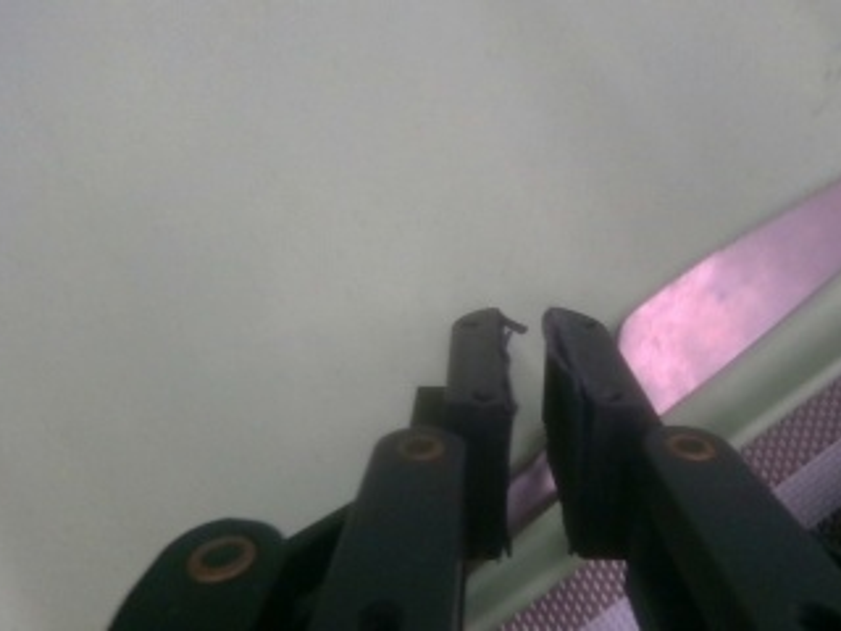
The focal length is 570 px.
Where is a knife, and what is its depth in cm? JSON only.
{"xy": [708, 316], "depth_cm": 12.3}
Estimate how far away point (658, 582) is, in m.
0.07
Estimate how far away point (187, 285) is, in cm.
12.9
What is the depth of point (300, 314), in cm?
12.8
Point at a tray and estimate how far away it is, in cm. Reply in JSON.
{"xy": [237, 185], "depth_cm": 13.2}
